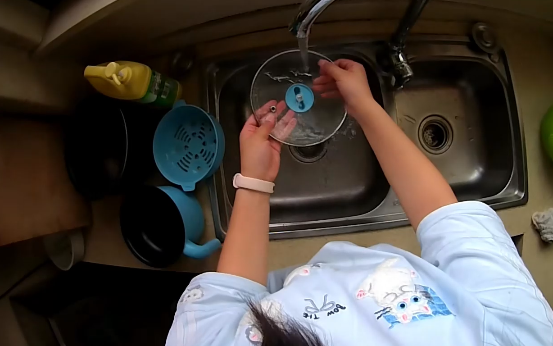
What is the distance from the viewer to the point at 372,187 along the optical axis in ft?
2.28

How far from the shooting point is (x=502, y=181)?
527 mm

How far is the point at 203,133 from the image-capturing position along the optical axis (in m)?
0.62

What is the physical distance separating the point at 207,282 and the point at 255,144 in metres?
0.21

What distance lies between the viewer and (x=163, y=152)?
0.63 metres

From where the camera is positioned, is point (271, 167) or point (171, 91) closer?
point (271, 167)

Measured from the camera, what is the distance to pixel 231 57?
24.25 inches

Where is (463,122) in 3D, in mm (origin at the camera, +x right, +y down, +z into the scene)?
(533, -147, 653)

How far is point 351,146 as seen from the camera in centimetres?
74.3

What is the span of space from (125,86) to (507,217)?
2.928 ft

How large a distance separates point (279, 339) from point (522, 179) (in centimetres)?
68.0

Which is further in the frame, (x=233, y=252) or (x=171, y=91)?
(x=171, y=91)

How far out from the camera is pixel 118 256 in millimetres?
686

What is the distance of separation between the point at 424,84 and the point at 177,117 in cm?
69.2

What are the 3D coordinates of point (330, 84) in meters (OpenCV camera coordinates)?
(0.091, -0.153, 0.452)

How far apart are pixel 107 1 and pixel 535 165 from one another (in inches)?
39.53

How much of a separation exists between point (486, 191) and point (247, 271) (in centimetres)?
62.1

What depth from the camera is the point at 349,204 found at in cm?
70.8

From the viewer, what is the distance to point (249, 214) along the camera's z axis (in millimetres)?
402

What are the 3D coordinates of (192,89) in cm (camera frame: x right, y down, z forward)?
(-20.7, -20.1, 62.6)
